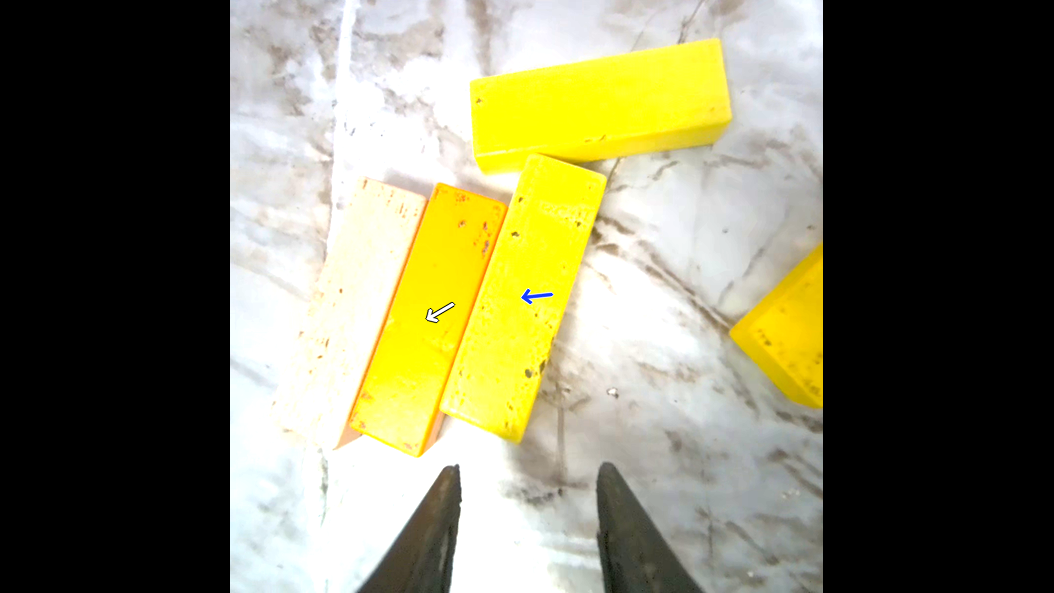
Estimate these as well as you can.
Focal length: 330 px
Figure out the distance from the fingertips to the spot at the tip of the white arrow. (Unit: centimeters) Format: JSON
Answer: {"answer_cm": 6.1}
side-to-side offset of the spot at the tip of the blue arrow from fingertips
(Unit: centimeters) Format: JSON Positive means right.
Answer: {"right_cm": -0.3}
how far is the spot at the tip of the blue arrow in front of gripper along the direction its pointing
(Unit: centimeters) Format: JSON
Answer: {"answer_cm": 4.0}
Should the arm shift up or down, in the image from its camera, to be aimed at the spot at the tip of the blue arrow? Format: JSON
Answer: {"answer": "up"}
